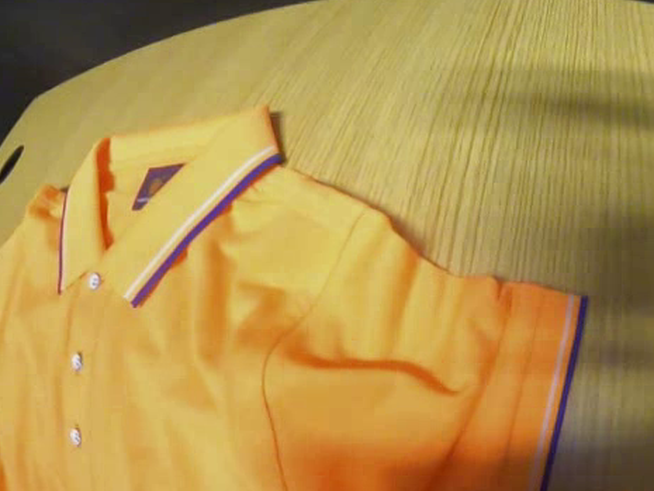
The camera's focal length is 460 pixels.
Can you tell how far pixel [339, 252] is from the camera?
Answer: Around 178 mm.
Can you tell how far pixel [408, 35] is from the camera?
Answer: Around 243 mm.
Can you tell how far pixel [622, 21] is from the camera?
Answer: Around 199 mm.
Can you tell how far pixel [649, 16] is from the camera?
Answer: Around 196 mm.
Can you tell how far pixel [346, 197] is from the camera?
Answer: Around 189 mm.
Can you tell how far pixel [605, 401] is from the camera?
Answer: Around 117 mm.
